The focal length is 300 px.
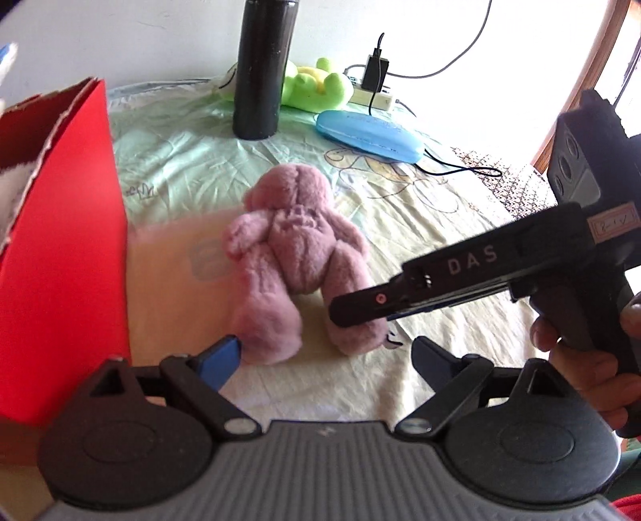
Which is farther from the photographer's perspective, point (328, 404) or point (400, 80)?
point (400, 80)

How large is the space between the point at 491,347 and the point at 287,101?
420mm

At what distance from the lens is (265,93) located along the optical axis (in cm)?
29.8

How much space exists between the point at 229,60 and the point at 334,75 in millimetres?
255

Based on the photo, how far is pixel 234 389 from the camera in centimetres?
16.0

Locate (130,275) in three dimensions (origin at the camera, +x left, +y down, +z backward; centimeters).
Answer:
(14.9, 0.7, -18.6)

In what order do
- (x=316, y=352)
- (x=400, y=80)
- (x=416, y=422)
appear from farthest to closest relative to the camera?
(x=400, y=80)
(x=316, y=352)
(x=416, y=422)

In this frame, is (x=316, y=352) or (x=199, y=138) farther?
(x=199, y=138)

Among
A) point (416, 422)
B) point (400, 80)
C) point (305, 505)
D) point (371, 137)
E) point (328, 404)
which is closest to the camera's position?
point (305, 505)

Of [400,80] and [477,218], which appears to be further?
[400,80]

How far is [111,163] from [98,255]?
0.082 m

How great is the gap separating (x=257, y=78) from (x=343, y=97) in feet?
0.488

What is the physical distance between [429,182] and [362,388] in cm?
29.1

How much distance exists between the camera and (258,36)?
24.1cm

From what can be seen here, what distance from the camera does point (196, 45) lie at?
15.43 inches

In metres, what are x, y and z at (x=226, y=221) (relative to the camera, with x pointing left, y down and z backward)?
(0.089, -0.039, -0.243)

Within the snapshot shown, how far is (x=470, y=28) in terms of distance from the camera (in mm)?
513

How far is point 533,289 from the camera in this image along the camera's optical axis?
4.67 inches

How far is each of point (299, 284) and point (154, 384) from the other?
0.116 m

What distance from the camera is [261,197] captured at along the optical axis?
20.4 centimetres

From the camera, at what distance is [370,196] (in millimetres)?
315

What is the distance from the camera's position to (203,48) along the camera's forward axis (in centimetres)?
40.4

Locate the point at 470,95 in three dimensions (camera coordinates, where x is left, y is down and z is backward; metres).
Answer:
(-0.414, -0.506, -0.703)
